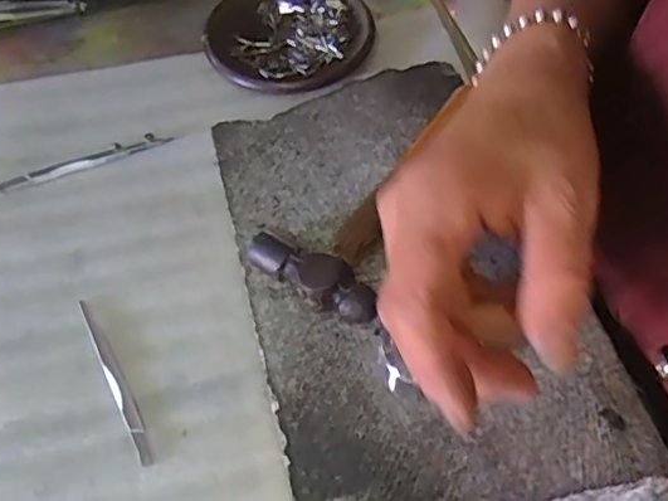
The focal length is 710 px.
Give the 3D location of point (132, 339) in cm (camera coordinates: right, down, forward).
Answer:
(-10.9, 4.8, 38.1)

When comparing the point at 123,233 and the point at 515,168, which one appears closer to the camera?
the point at 515,168

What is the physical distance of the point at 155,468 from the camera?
1.114 feet

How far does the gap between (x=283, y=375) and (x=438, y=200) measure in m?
0.12

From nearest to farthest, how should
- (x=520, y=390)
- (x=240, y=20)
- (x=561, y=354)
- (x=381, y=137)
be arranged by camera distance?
(x=561, y=354), (x=520, y=390), (x=381, y=137), (x=240, y=20)

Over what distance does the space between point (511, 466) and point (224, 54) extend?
1.078ft

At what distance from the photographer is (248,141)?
1.241 ft

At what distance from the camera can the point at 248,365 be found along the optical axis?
1.211ft

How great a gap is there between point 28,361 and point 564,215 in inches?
11.27

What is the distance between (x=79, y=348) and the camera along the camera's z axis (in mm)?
376

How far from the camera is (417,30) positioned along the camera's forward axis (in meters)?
0.50

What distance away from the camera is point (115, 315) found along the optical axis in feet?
1.28

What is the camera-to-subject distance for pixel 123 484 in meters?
0.34

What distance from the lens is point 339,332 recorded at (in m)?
0.32

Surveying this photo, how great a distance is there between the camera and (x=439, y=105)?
1.266 ft

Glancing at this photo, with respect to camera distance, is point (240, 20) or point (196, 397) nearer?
point (196, 397)

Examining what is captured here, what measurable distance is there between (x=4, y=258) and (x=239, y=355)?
0.15 m

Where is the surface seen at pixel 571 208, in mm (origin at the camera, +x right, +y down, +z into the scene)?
(78, -14, 232)

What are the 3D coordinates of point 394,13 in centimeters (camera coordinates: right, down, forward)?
(4.4, -17.2, 51.4)

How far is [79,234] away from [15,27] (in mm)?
224

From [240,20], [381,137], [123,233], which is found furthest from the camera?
[240,20]

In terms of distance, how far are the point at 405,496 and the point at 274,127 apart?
0.666 feet
